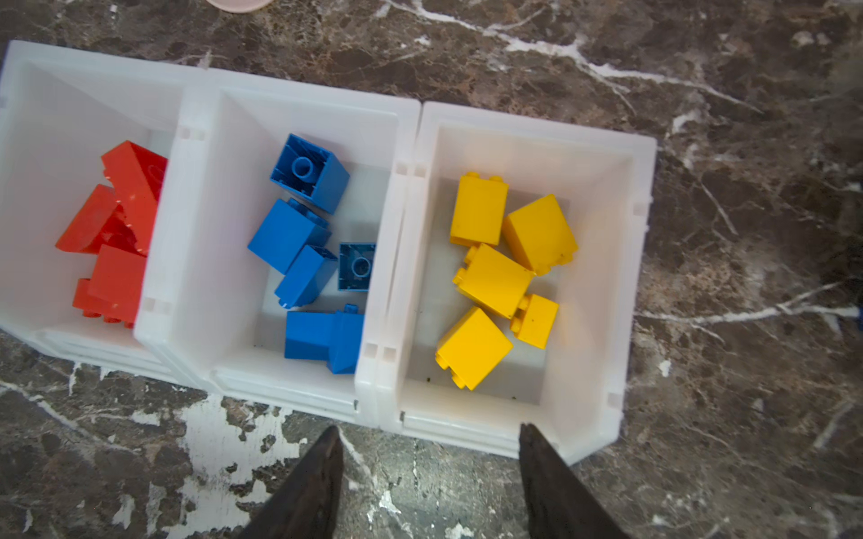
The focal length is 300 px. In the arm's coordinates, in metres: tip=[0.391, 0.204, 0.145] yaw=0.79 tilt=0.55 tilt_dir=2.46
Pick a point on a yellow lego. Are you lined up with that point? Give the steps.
Yellow lego: pixel (474, 345)
Where the gripper would land: (436, 365)
Error right in the picture ≈ 0.025 m
Error up in the picture ≈ 0.013 m
Picture right, in the arm's axes = (cos(yaw), sin(yaw)) = (cos(0.79), sin(0.79)) = (0.704, 0.710)
Picture up, in the arm's axes = (-sin(yaw), cos(yaw)) = (-0.710, 0.704)
Move = error right × picture right + error up × picture up = 0.025 × (0.704, 0.710) + 0.013 × (-0.710, 0.704) = (0.008, 0.027) m
Target = tip + move = (0.391, 0.204) + (0.008, 0.027) = (0.399, 0.231) m
Length of the move = √(0.008² + 0.027²) = 0.028 m
Lined up (within 0.02 m)? 0.028 ≥ 0.02, so no
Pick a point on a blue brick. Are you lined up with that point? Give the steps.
Blue brick: pixel (310, 173)
Where the gripper would land: (436, 365)
Error right in the picture ≈ -0.079 m
Error up in the picture ≈ 0.117 m
Picture right, in the arm's axes = (cos(yaw), sin(yaw)) = (cos(0.79), sin(0.79)) = (0.704, 0.710)
Picture up, in the arm's axes = (-sin(yaw), cos(yaw)) = (-0.710, 0.704)
Move = error right × picture right + error up × picture up = -0.079 × (0.704, 0.710) + 0.117 × (-0.710, 0.704) = (-0.139, 0.026) m
Target = tip + move = (0.391, 0.204) + (-0.139, 0.026) = (0.252, 0.230) m
Length of the move = √((-0.139)² + 0.026²) = 0.141 m
Lined up (within 0.02 m)? 0.141 ≥ 0.02, so no
